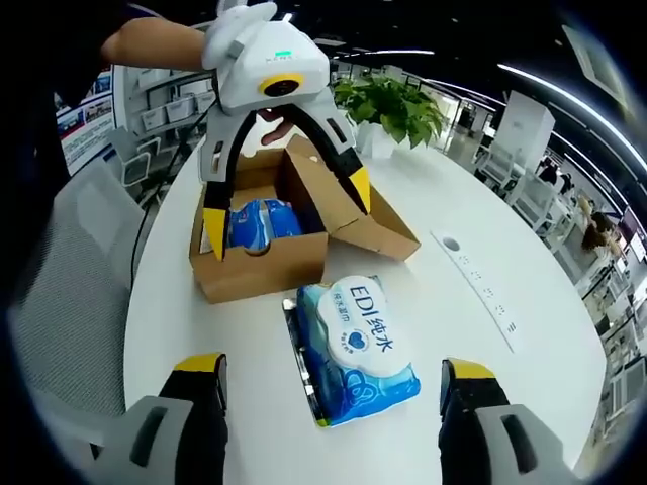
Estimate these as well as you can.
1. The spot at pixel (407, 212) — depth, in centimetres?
45.1 cm.
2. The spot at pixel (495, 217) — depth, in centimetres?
54.6 cm.
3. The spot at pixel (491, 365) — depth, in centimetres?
22.3 cm.
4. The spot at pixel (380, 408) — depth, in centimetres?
15.7 cm.
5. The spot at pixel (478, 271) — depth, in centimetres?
35.5 cm.
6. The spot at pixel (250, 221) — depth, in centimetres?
27.2 cm.
